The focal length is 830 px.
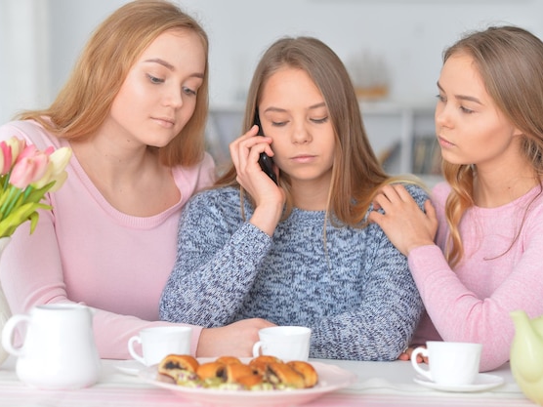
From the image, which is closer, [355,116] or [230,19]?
[355,116]

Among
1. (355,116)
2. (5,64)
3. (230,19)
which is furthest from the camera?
(230,19)

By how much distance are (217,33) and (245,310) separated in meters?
3.22

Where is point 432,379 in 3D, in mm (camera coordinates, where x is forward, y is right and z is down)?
(1254, 245, 268)

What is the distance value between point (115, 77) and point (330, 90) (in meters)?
0.48

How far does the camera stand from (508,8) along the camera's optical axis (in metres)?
4.79

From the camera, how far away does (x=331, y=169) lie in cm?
198

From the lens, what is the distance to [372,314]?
1.67 meters

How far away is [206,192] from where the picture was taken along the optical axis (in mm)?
1966

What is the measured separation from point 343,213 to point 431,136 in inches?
127

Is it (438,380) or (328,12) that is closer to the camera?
(438,380)

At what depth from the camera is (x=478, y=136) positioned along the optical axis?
66.0 inches

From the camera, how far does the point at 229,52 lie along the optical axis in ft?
16.0

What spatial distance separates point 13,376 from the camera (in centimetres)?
130

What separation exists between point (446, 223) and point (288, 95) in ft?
1.54

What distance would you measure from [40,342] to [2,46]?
320 cm

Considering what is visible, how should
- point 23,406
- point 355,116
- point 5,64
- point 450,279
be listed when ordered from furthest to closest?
point 5,64 > point 355,116 > point 450,279 > point 23,406

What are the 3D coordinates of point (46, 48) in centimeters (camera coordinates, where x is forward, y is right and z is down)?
(454, -123, -85)

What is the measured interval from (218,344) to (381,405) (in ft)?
1.49

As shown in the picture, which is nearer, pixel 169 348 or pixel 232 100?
pixel 169 348

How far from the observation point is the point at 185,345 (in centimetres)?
129

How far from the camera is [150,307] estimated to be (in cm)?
192

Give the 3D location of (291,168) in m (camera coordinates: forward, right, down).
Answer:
(1.89, 0.05, -0.08)
